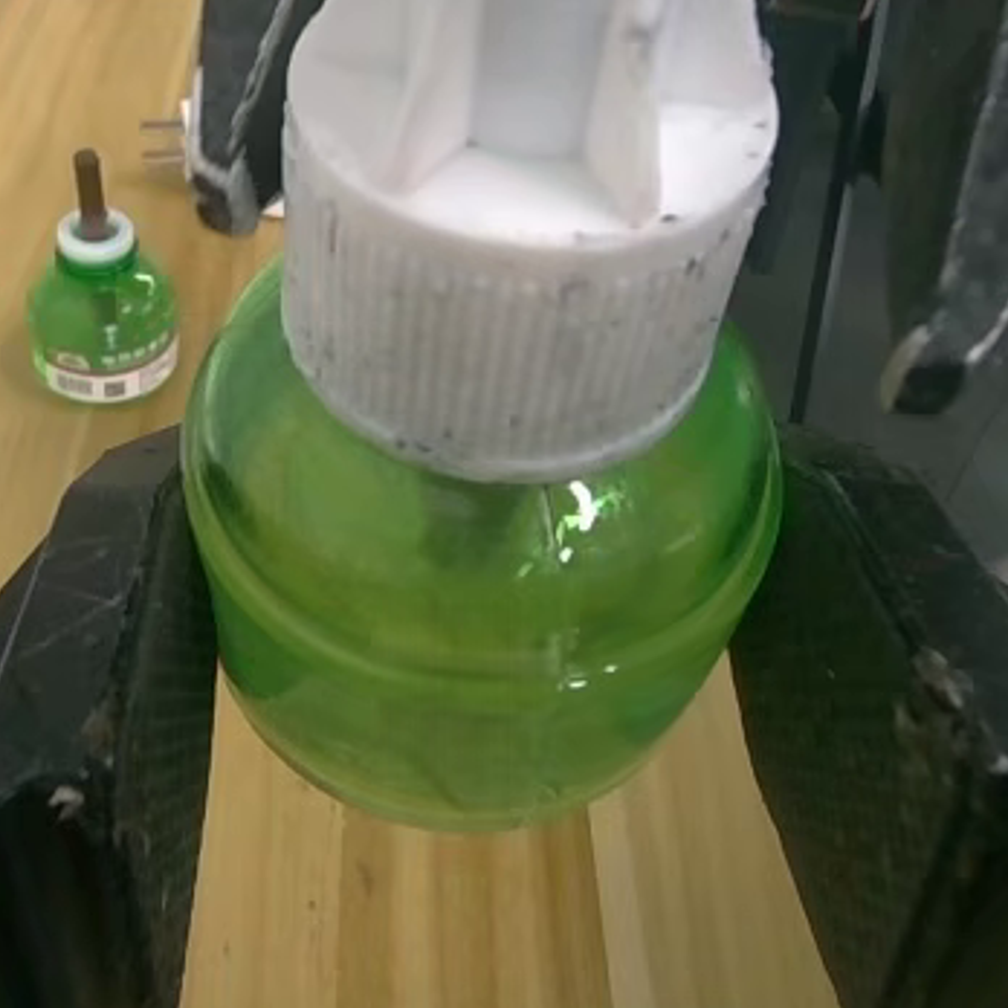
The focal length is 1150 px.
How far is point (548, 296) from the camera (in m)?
0.057
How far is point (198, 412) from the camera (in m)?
0.078
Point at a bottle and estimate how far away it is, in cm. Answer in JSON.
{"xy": [102, 308], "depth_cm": 33.5}
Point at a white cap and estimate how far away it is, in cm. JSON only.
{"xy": [534, 105], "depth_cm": 5.7}
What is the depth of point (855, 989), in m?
0.068
